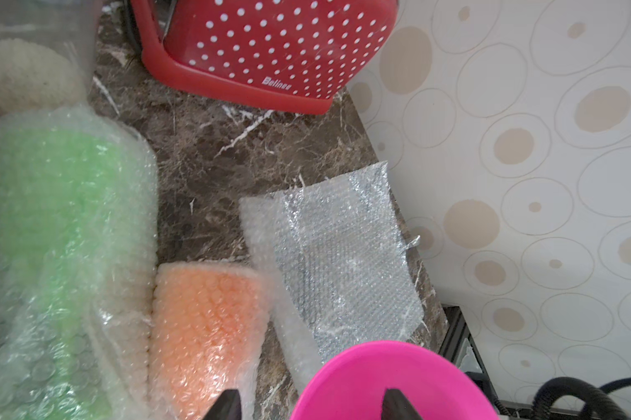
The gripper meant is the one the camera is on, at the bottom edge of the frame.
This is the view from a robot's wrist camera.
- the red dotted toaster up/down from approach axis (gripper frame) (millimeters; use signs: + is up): 126
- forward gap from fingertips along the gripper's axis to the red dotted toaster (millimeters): 298
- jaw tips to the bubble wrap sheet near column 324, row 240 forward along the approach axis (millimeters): 320
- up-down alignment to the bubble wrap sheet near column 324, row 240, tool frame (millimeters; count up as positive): -97
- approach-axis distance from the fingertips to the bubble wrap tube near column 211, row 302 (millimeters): 109
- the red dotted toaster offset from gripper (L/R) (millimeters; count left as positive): 42
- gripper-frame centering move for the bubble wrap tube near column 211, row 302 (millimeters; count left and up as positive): 76, -44
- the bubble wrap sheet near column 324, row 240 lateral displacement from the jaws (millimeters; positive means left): -21
